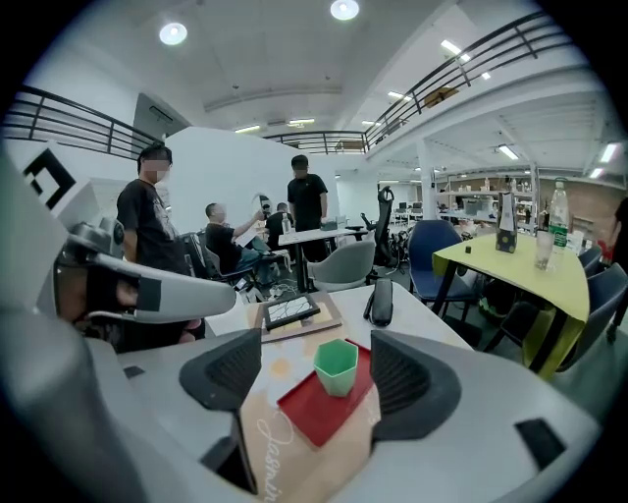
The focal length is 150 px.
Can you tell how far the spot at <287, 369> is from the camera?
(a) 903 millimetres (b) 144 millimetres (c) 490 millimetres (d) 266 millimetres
(d)
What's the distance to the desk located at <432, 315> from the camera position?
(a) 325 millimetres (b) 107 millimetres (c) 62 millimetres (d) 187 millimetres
(a)
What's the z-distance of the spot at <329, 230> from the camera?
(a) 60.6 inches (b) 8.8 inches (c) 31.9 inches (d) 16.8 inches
(a)
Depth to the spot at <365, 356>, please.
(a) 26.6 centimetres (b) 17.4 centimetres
(a)
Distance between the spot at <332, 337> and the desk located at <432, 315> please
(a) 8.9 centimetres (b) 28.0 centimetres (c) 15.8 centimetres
(b)
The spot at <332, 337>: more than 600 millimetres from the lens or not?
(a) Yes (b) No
(b)
